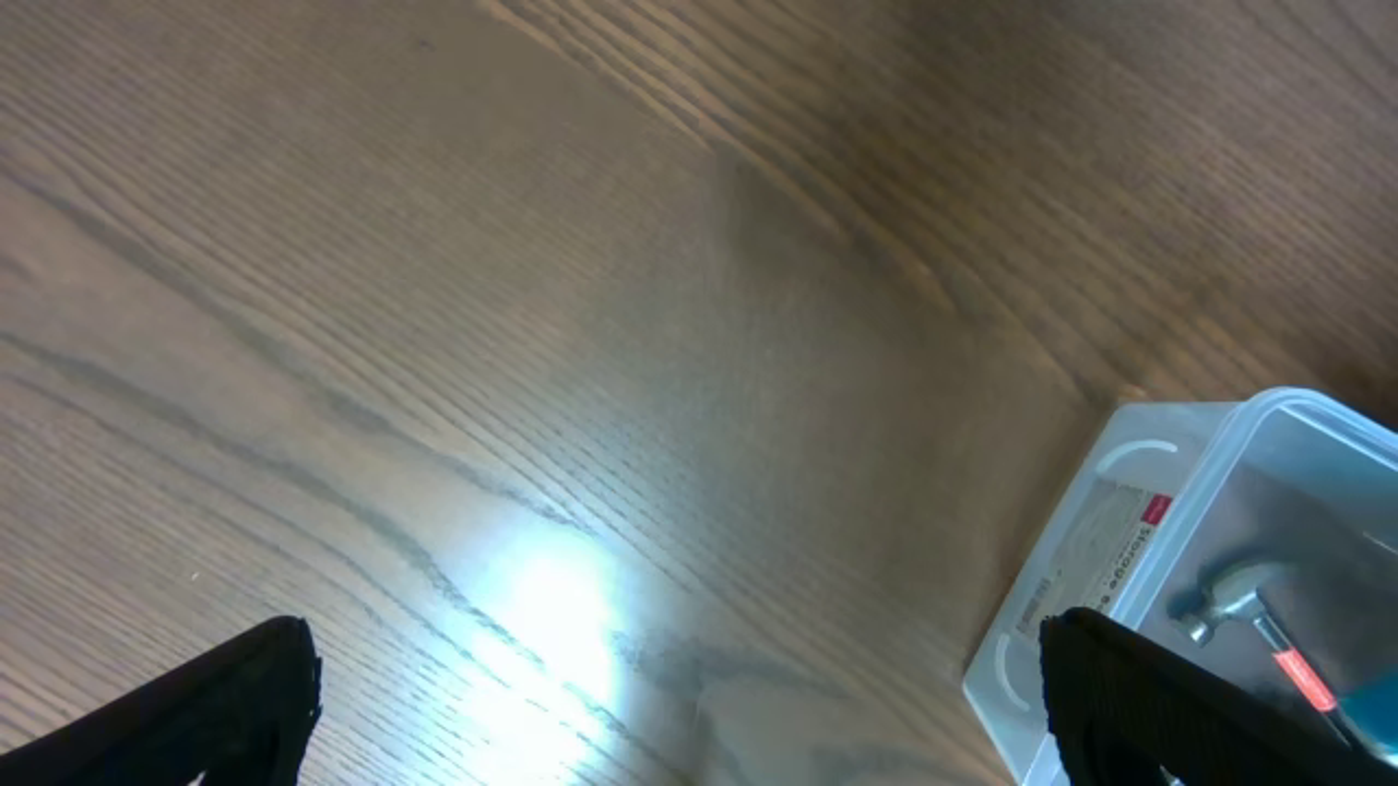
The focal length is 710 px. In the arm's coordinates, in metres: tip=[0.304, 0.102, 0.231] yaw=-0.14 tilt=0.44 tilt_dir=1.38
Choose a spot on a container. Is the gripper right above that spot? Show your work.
Container: at (1215, 487)
Where the gripper would land: (688, 455)
Offset right in the image ≈ 0.183 m
Offset up in the image ≈ 0.001 m
Image right, in the arm's axes = (cos(yaw), sin(yaw)) = (cos(-0.14), sin(-0.14)) = (0.990, -0.140)
Image up, in the arm's axes = (-sin(yaw), cos(yaw)) = (0.140, 0.990)
Move = offset right · image right + offset up · image up = 0.183 · (0.990, -0.140) + 0.001 · (0.140, 0.990) = (0.181, -0.025) m
Target = tip + move = (0.304, 0.102) + (0.181, -0.025) = (0.485, 0.077) m
Length of the move = √(0.181² + (-0.025)²) = 0.183 m
Lined up (within 0.02 m)? 0.183 ≥ 0.02, so no
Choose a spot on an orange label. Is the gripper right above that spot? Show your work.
Orange label: at (1294, 664)
Where the gripper would land: (688, 455)
Offset right in the image ≈ 0.290 m
Offset up in the image ≈ -0.095 m
Image right, in the arm's axes = (cos(yaw), sin(yaw)) = (cos(-0.14), sin(-0.14)) = (0.990, -0.140)
Image up, in the arm's axes = (-sin(yaw), cos(yaw)) = (0.140, 0.990)
Move = offset right · image right + offset up · image up = 0.290 · (0.990, -0.140) + (-0.095) · (0.140, 0.990) = (0.274, -0.135) m
Target = tip + move = (0.304, 0.102) + (0.274, -0.135) = (0.578, -0.033) m
Length of the move = √(0.274² + (-0.135)²) = 0.305 m
Lined up (within 0.02 m)? 0.305 ≥ 0.02, so no
